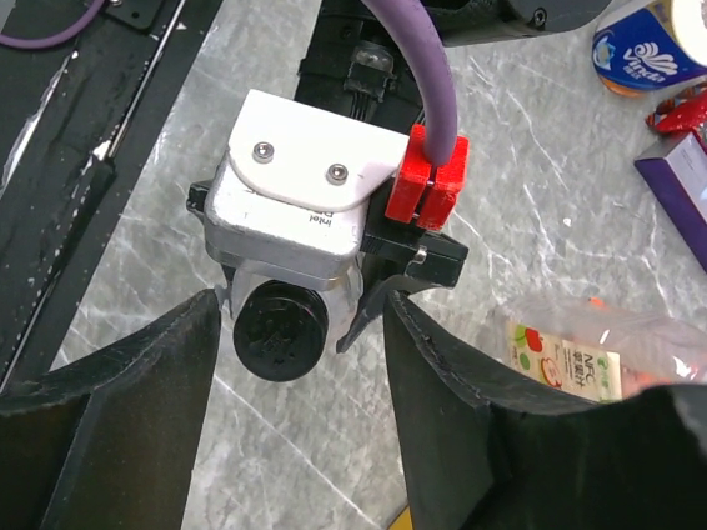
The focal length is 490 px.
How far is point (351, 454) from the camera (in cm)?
49.6
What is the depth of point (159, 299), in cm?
45.5
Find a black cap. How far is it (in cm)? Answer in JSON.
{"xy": [280, 326], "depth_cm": 15.5}
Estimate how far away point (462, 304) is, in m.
0.522
